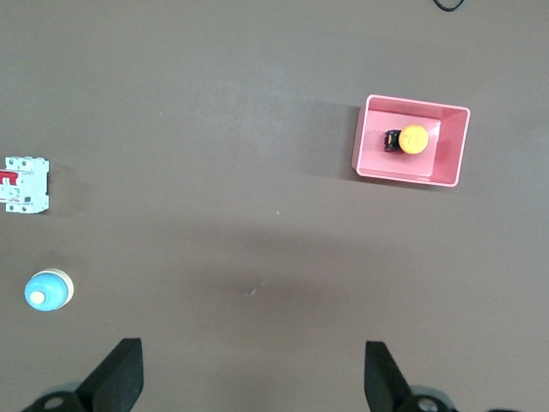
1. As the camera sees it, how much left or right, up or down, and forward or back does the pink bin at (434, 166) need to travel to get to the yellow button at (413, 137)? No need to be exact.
6 cm to the left, 3 cm up and 8 cm back.
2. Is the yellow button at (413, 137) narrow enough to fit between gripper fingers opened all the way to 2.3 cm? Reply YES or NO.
NO.
